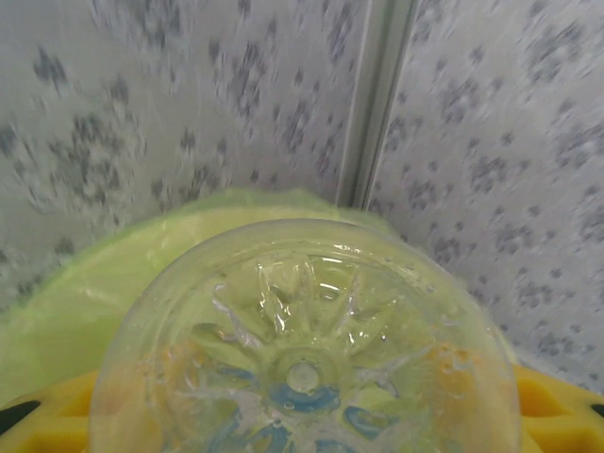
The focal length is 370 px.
Query: Depth-wise, point [191, 76] or point [483, 106]: which comes first?
Result: Point [191, 76] is the nearer one.
Query: Depth-wise, point [116, 260] or point [458, 147]: which comes first?
Result: Point [116, 260] is the nearer one.
Query: Depth-wise, point [433, 49] or point [547, 312]: which comes first?
Result: Point [433, 49] is the nearer one.
Query: Looking at this photo, what's the depth of point [565, 211], in metres?
Result: About 0.37 metres.
